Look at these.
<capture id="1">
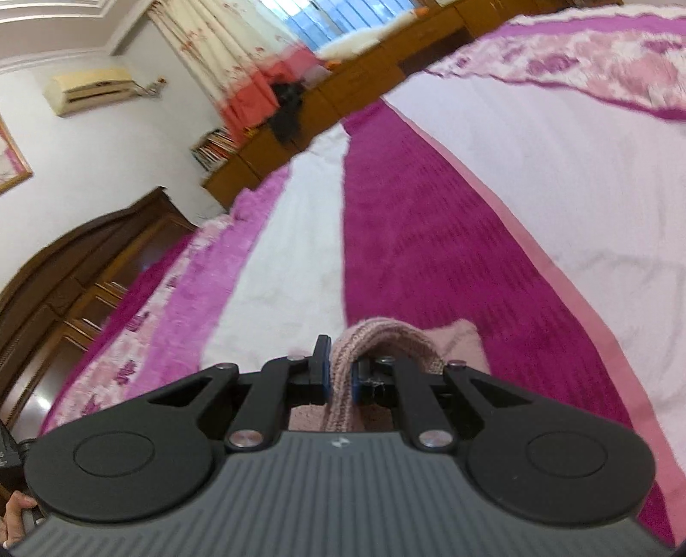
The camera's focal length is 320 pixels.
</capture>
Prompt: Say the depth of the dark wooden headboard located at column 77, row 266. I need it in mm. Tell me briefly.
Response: Maybe 1157 millimeters.

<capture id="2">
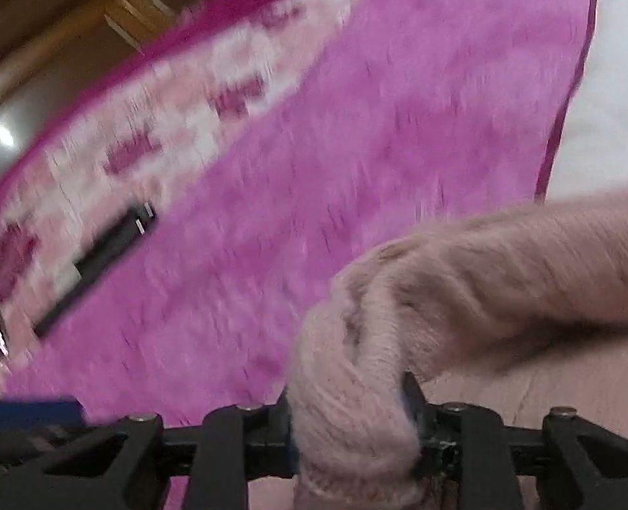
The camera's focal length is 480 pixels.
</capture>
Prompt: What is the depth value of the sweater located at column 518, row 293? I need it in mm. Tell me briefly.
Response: Looks like 140 millimeters.

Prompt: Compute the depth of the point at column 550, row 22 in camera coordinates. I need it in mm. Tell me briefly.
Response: Looks like 433 millimeters.

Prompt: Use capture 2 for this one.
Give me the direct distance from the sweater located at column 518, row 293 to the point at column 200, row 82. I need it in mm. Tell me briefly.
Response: About 651 millimeters, straight-line.

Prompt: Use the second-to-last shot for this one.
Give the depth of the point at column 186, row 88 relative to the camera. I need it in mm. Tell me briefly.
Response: Roughly 2343 millimeters.

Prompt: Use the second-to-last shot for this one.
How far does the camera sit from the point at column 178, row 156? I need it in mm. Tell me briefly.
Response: About 2359 millimeters from the camera.

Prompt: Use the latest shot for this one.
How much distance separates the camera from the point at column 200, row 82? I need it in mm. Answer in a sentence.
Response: It's roughly 685 millimeters from the lens.

